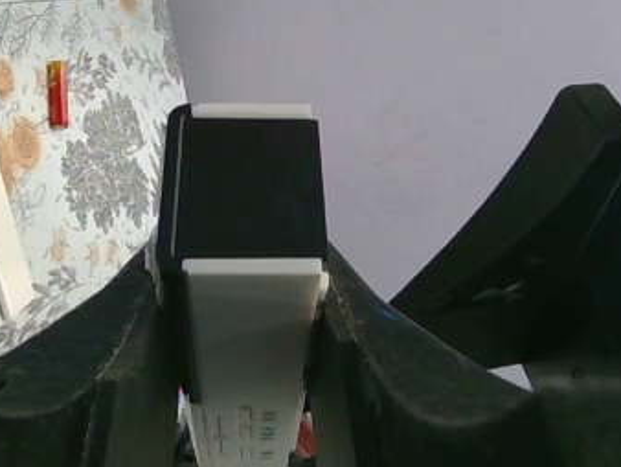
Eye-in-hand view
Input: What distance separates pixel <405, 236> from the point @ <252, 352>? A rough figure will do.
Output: 673 mm.
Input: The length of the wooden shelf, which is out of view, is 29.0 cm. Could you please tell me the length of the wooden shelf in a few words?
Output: 29.0 cm
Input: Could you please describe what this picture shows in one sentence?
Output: A dark gripper holds a white and black object upright, near a surface with a floral pattern and a plain pale background.
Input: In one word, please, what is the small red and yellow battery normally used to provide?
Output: Power
